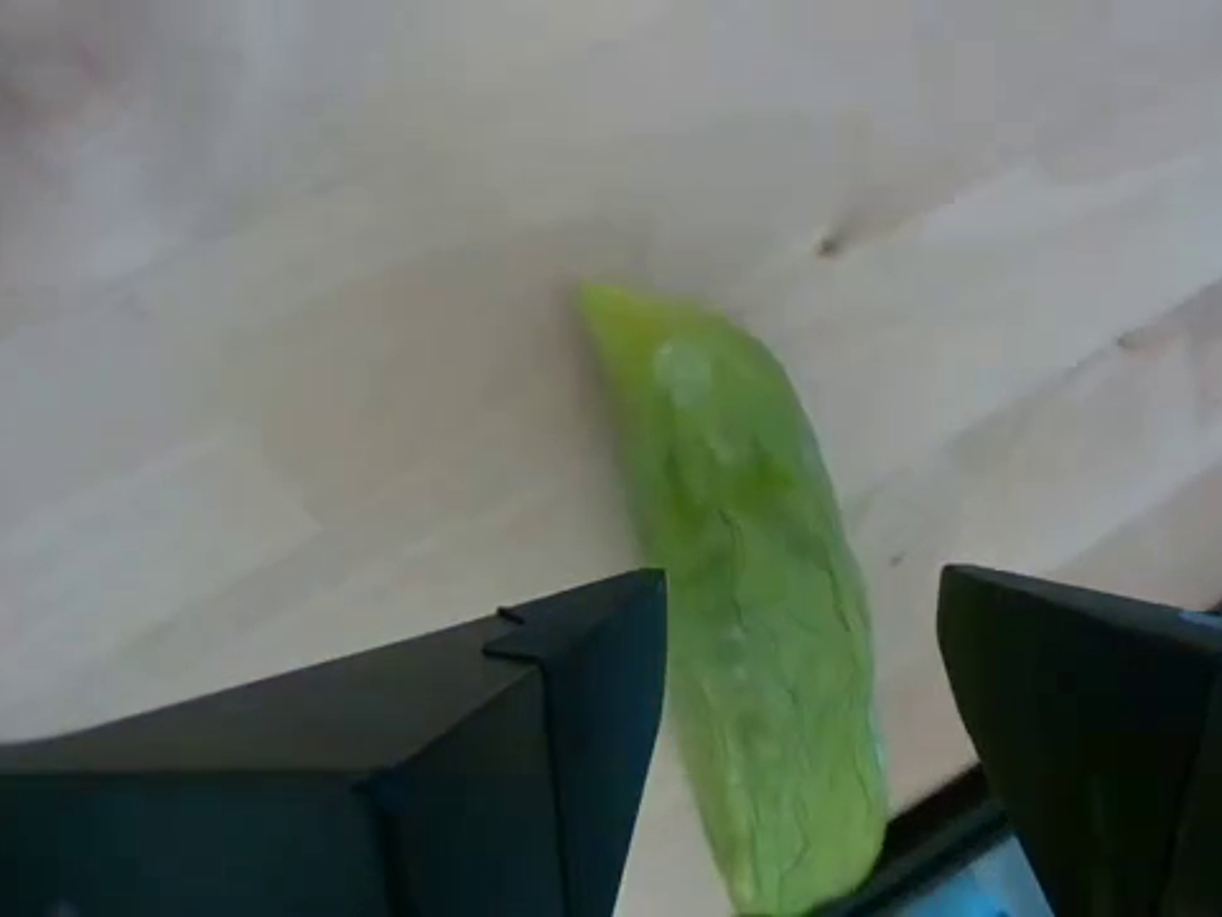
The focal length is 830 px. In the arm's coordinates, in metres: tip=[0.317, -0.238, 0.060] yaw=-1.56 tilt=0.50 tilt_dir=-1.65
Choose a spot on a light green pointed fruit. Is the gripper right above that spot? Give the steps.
Light green pointed fruit: pixel (737, 510)
Going straight down, the gripper lands at: (691, 523)
Gap right in the picture ≈ 0.007 m
Gap up in the picture ≈ 0.002 m
Picture right, in the arm's axes = (cos(yaw), sin(yaw)) = (cos(-1.56), sin(-1.56)) = (0.011, -1.000)
Picture up, in the arm's axes = (-sin(yaw), cos(yaw)) = (1.000, 0.011)
Move = gap right × picture right + gap up × picture up = 0.007 × (0.011, -1.000) + 0.002 × (1.000, 0.011) = (0.002, -0.007) m
Target = tip + move = (0.317, -0.238) + (0.002, -0.007) = (0.319, -0.245) m
Length of the move = √(0.002² + (-0.007)²) = 0.007 m
Lined up (within 0.02 m)? 0.007 < 0.02, so yes
